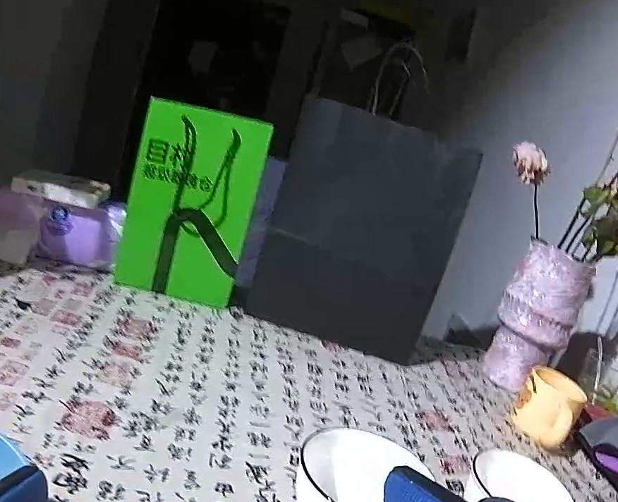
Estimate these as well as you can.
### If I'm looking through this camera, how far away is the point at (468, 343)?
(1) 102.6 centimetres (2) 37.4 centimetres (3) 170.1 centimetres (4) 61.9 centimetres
(3)

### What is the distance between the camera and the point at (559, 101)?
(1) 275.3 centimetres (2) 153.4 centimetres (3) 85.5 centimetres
(2)

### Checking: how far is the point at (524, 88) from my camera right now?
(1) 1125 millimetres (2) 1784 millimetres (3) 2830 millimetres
(2)

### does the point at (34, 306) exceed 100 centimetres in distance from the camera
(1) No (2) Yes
(1)

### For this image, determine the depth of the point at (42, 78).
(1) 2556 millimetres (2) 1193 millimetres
(1)

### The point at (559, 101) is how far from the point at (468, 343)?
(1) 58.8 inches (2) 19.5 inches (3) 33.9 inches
(3)

